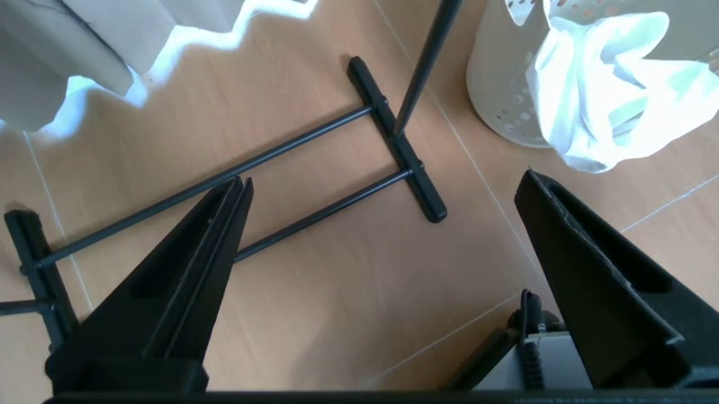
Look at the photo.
depth at point (35, 173) (cm): 76.9
point (352, 313) farther than point (627, 18) by (cm): 24.7
camera-nearest of point (394, 156) and point (576, 139): point (576, 139)
